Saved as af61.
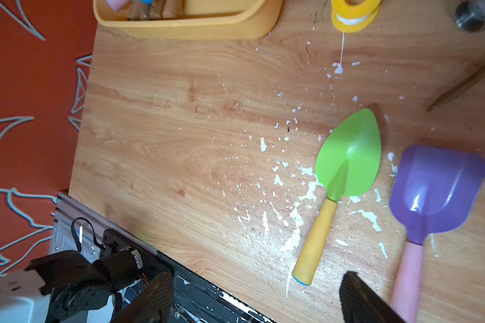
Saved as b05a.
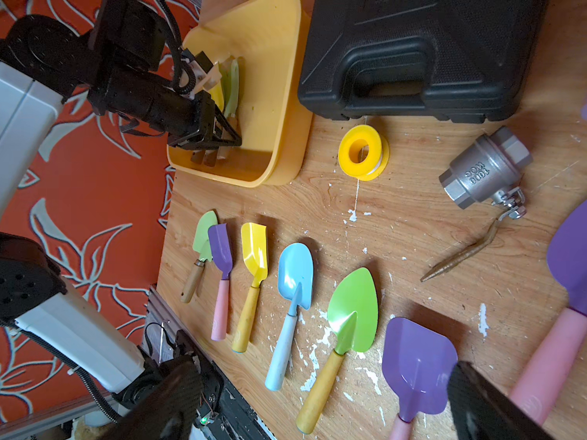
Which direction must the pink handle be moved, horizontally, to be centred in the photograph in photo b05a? left
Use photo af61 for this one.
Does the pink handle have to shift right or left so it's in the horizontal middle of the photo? left
